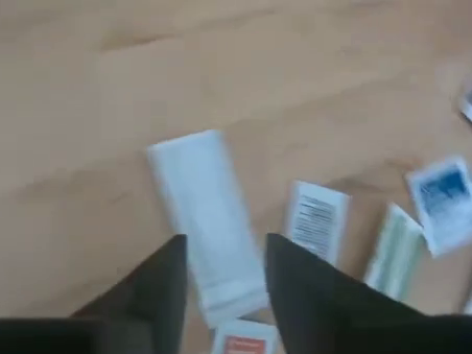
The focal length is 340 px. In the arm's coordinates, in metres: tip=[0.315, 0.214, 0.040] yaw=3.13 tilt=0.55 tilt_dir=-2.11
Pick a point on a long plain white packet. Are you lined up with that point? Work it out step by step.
Long plain white packet: at (206, 223)
Spot straight below the gripper: (190, 241)
Error right in the picture ≈ 0.007 m
Error up in the picture ≈ 0.008 m
Picture right, in the arm's axes = (cos(yaw), sin(yaw)) = (cos(3.13), sin(3.13)) = (-1.000, 0.012)
Picture up, in the arm's axes = (-sin(yaw), cos(yaw)) = (-0.012, -1.000)
Move = error right × picture right + error up × picture up = 0.007 × (-1.000, 0.012) + 0.008 × (-0.012, -1.000) = (-0.007, -0.008) m
Target = tip + move = (0.315, 0.214) + (-0.007, -0.008) = (0.308, 0.206) m
Length of the move = √((-0.007)² + (-0.008)²) = 0.011 m
Lined up (within 0.02 m)? 0.011 < 0.02, so yes
